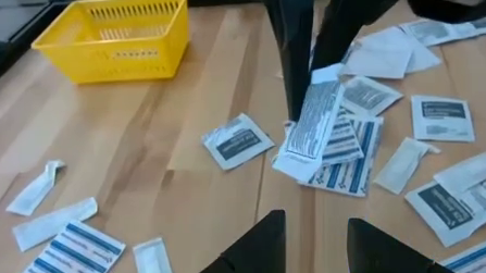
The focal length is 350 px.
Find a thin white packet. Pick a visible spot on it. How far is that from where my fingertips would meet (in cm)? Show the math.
Where the fingertips would meet: pixel (314, 232), depth ≈ 11.0 cm
Thin white packet: pixel (28, 200), depth ≈ 29.8 cm
Ahead = object depth − fingertip depth = 29.8 − 11.0 = 18.8 cm
Right of the fingertips ≈ -22.6 cm
Down from the fingertips ≈ 0.7 cm
Distance = √(ahead² + right² + down²) = √(18.8² + (-22.6)² + 0.7²) = 29.4 cm
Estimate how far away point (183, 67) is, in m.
0.413
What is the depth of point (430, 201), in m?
0.257
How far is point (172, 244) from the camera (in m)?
0.257
